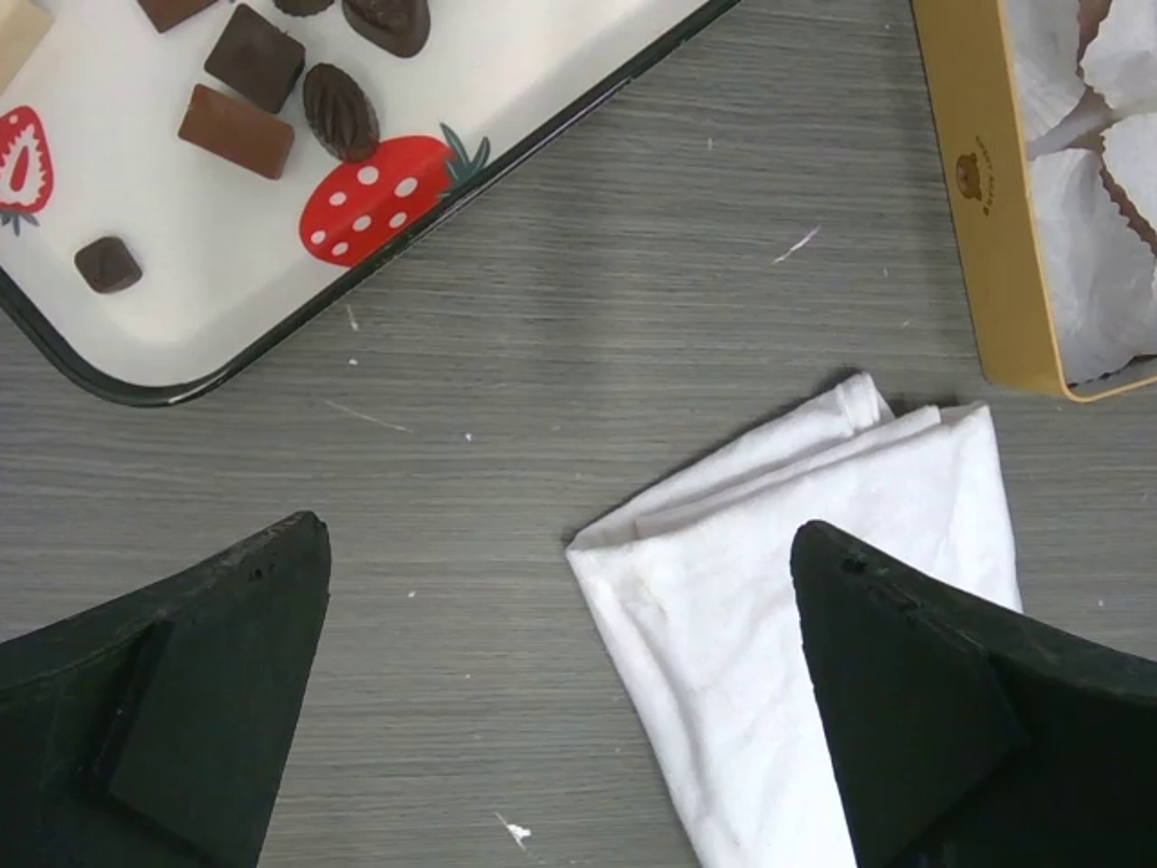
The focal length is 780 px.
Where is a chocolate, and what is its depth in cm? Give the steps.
Location: (228, 125)
Endpoints: (189, 110), (288, 154)
Apparent size = sqrt((288 - 189)**2 + (154 - 110)**2) = 108 px
Physical size ~ 3.7 cm
Distance from the camera = focal length * physical size / apparent size = 780 * 3.7 / 108 = 26.7 cm
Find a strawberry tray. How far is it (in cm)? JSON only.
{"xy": [37, 170], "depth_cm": 28.9}
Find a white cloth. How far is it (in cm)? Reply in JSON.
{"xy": [680, 561], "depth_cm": 32.0}
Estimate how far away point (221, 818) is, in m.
0.103
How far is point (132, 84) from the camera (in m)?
0.288
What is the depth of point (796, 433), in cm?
33.6
